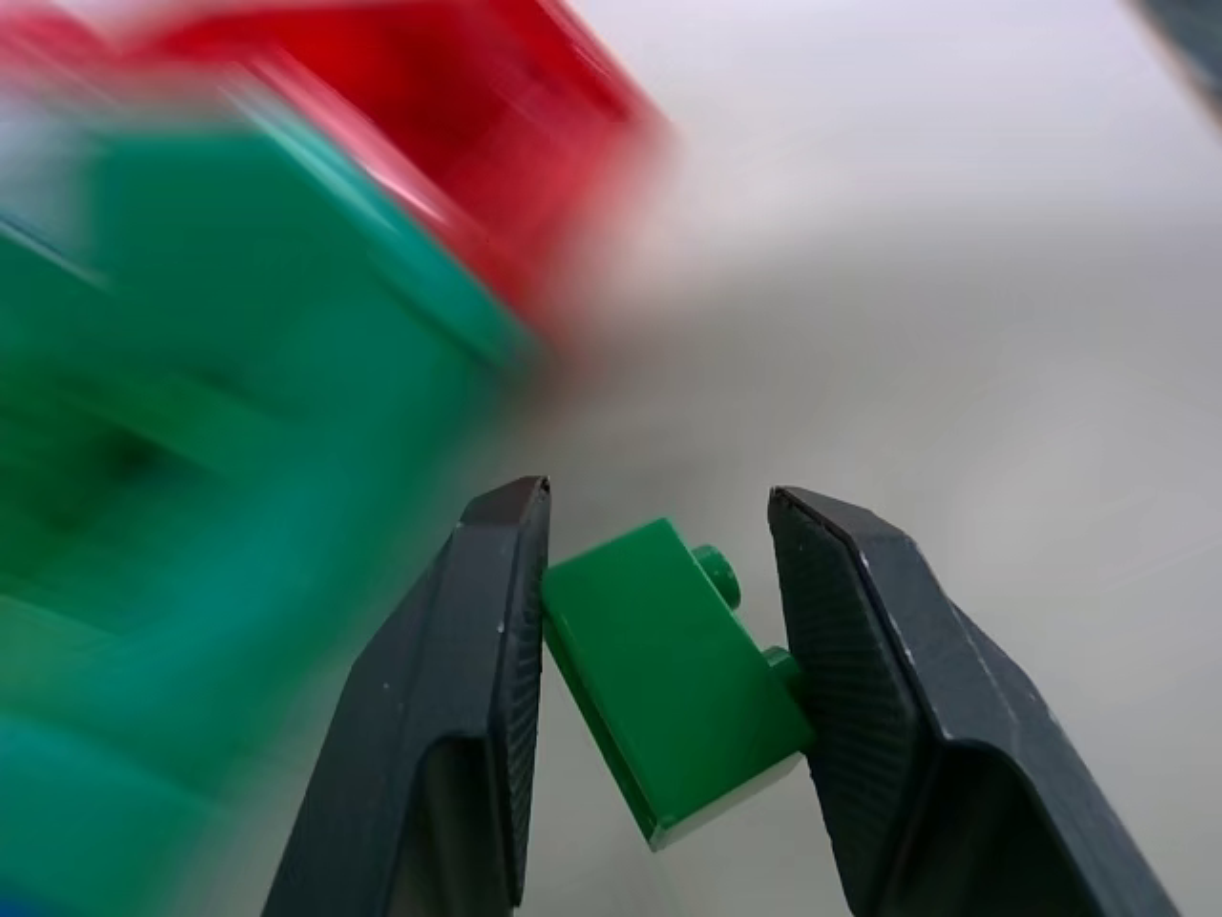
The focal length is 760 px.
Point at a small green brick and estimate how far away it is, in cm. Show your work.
Location: (673, 681)
Edges: (614, 539), (743, 797)
Size in pixels = sqrt((743 - 614)**2 + (797 - 539)**2) = 288 px
Physical size ~ 3.4 cm
Distance from the camera = focal length * physical size / size in pixels = 760 * 3.4 / 288 = 9.0 cm
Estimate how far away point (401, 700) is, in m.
0.063
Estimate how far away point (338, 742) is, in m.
0.062
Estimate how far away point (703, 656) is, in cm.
8.8
